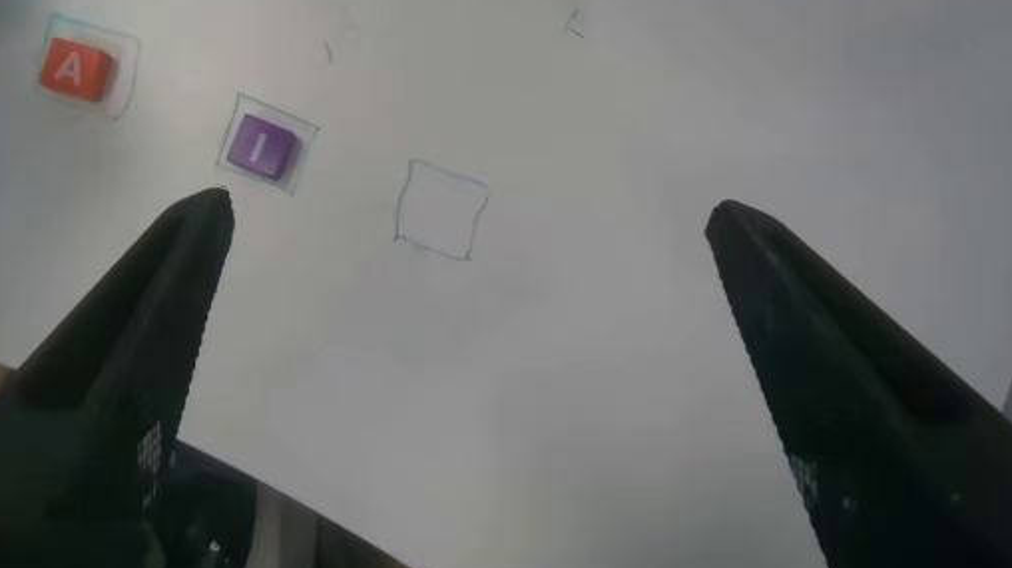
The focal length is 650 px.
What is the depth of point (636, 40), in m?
0.39
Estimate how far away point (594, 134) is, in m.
0.39
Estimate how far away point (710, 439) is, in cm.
38.7
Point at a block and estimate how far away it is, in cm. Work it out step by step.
Location: (76, 70)
Opposite edges: (46, 60), (108, 81)
Size in the image = sqrt((108 - 46)**2 + (81 - 60)**2) = 65 px
Actual size ~ 3.6 cm
Distance = focal length * actual size / size in the image = 650 * 3.6 / 65 = 36.0 cm
